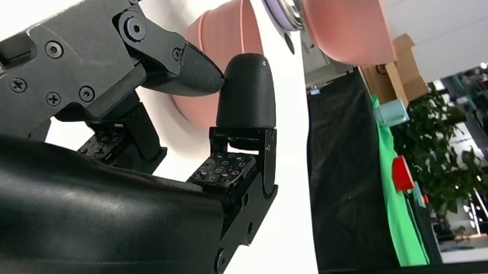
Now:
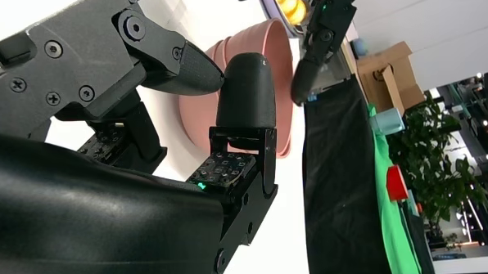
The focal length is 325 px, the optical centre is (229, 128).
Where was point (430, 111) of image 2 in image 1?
[434, 103]
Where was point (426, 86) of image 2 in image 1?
[429, 78]
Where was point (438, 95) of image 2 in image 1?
[442, 87]
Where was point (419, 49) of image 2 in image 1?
[422, 40]
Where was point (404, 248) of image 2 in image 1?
[412, 238]
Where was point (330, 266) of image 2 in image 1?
[337, 257]
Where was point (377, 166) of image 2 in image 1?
[381, 158]
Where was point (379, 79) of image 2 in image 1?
[382, 73]
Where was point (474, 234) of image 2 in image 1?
[483, 226]
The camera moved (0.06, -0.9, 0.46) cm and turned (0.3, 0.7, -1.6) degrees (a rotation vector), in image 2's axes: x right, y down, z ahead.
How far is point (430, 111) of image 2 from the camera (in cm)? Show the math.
Same point in image 1: (434, 103)
Lens distortion: small
Corrected for the turn = (434, 103) rotated by (-0.3, -0.7, 1.6) degrees = (429, 111)
Parallax in x = 429 − 430 = -1 px, too small to triangulate
Depth by eye ≈ 364.6 cm
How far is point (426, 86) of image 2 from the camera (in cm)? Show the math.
Same point in image 1: (429, 78)
Lens distortion: small
Corrected for the turn = (429, 78) rotated by (-0.3, -0.7, 1.6) degrees = (425, 86)
Parallax in x = 425 − 426 = -1 px, too small to triangulate
Depth by eye ≈ 223.2 cm
